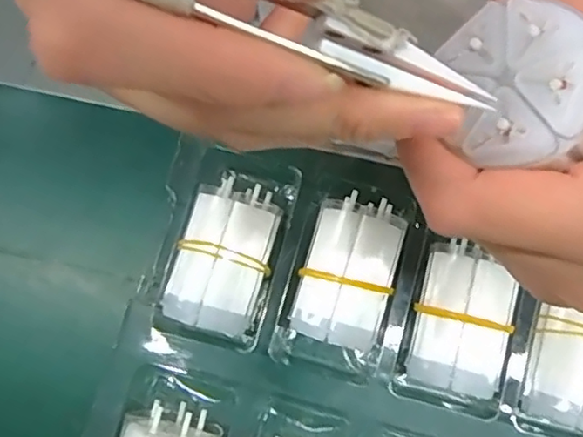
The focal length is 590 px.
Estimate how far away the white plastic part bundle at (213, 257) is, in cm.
26.3
